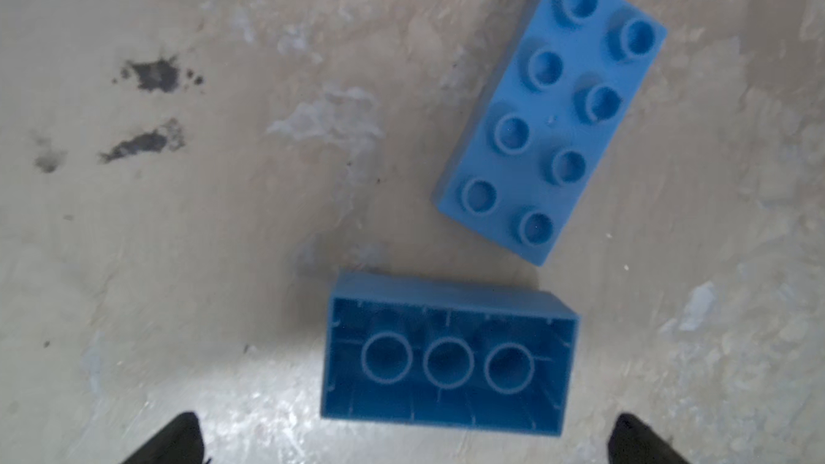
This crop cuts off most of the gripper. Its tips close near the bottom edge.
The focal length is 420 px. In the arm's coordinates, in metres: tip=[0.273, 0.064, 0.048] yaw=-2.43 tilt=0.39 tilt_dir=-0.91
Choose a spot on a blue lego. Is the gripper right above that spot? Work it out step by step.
Blue lego: at (562, 84)
Going straight down, the gripper lands at: (401, 421)
Gap right in the image ≈ 0.040 m
Gap up in the image ≈ 0.079 m
Image right, in the arm's axes = (cos(yaw), sin(yaw)) = (cos(-2.43), sin(-2.43)) = (-0.757, -0.653)
Image up, in the arm's axes = (-sin(yaw), cos(yaw)) = (0.653, -0.757)
Move = gap right × image right + gap up × image up = 0.040 × (-0.757, -0.653) + 0.079 × (0.653, -0.757) = (0.021, -0.086) m
New position = tip + move = (0.273, 0.064) + (0.021, -0.086) = (0.294, -0.022) m
Length of the move = √(0.021² + (-0.086)²) = 0.089 m
Lined up (within 0.02 m)? 0.089 ≥ 0.02, so no
